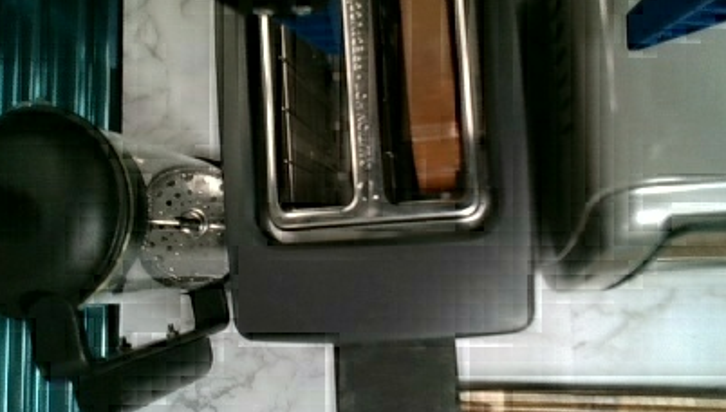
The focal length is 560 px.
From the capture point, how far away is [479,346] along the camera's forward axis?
0.397 metres

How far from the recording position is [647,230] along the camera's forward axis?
195 mm

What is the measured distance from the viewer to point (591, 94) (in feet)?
0.676

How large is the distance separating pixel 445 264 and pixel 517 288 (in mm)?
30

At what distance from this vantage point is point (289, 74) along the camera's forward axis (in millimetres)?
282

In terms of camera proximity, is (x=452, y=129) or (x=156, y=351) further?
(x=156, y=351)

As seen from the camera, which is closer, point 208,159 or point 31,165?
point 31,165

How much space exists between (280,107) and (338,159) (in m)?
0.129

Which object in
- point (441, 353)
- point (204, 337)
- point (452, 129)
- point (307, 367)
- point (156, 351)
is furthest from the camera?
point (307, 367)

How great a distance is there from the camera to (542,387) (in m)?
0.384

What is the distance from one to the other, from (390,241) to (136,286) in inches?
5.68

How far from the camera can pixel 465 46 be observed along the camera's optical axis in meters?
0.230

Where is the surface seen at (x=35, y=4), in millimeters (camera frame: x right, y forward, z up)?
(-291, 495, 179)

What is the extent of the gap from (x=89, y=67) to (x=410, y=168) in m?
0.357

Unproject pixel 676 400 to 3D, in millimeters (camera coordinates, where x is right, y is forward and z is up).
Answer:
(201, 358, -125)

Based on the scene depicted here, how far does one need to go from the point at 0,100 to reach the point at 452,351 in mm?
460

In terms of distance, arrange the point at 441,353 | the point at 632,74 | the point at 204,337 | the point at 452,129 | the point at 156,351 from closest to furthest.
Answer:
the point at 632,74
the point at 452,129
the point at 441,353
the point at 156,351
the point at 204,337

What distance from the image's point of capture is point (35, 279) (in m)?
0.245

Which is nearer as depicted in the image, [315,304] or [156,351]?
[315,304]

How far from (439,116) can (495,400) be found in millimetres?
231

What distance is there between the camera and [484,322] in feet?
0.736

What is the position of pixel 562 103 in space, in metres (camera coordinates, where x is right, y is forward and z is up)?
(0.086, 0.238, 0.044)

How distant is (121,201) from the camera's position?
0.821 ft
